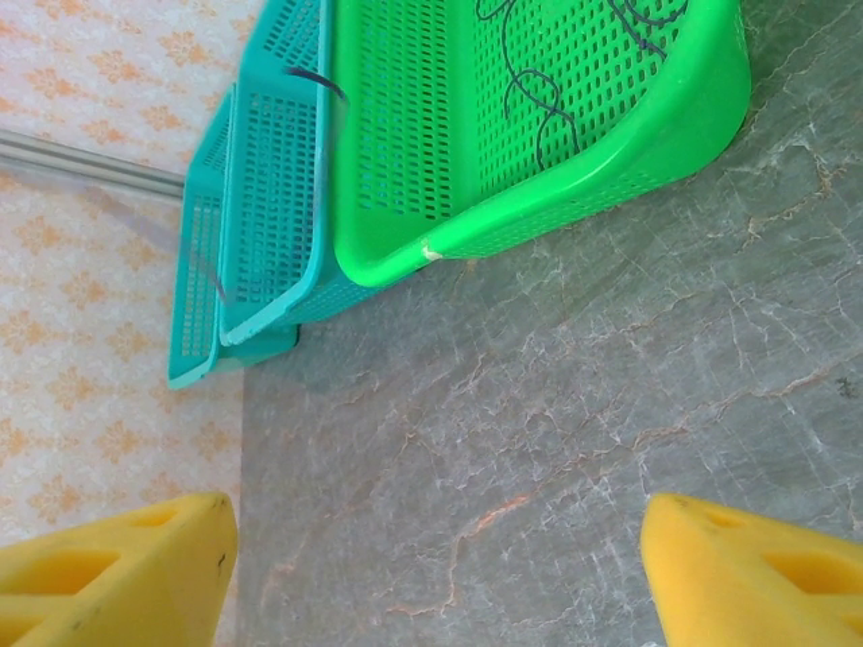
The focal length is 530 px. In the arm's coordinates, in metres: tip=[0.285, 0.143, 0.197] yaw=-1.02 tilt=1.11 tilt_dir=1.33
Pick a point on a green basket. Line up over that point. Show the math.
Green basket: pixel (463, 162)
Where the gripper would land: (837, 479)
Error right in the image ≈ -0.197 m
Error up in the image ≈ 0.217 m
Image right, in the arm's axes = (cos(yaw), sin(yaw)) = (cos(-1.02), sin(-1.02)) = (0.523, -0.852)
Image up, in the arm's axes = (-sin(yaw), cos(yaw)) = (0.852, 0.523)
Move = error right * image right + error up * image up = -0.197 * (0.523, -0.852) + 0.217 * (0.852, 0.523) = (0.082, 0.281) m
Target = tip + move = (0.285, 0.143) + (0.082, 0.281) = (0.367, 0.424) m
Length of the move = sqrt(0.082^2 + 0.281^2) = 0.293 m
Already lined up (within 0.02 m)? 0.293 >= 0.02, so no
